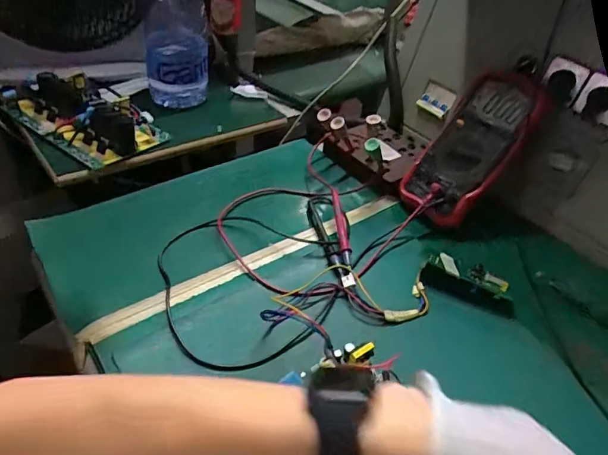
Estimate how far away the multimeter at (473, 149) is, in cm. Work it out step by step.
Edges: (528, 76), (426, 216)
True span ≈ 21.2 cm
Apparent span = √((528 - 426)² + (216 - 76)²) = 173 px
Focal length ≈ 470 px
Distance = focal length × true span / apparent span = 470 × 21.2 / 173 = 57.6 cm
